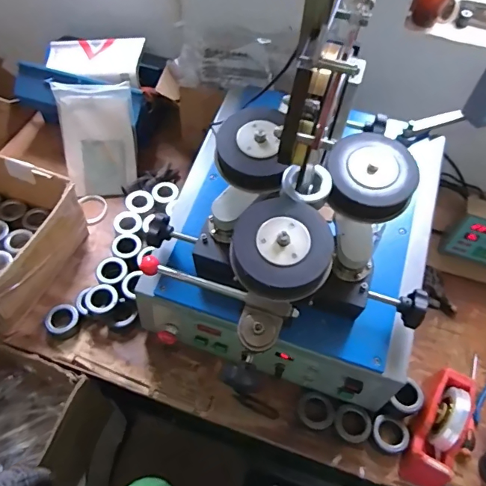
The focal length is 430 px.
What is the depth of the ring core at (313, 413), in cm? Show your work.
Edge pixels: (315, 392), (315, 430)
Physical size ≈ 7.2 cm
Size in the image = 430 - 392 = 38 px
Distance from the camera = focal length · physical size / size in the image = 430 · 7.2 / 38 = 81.5 cm
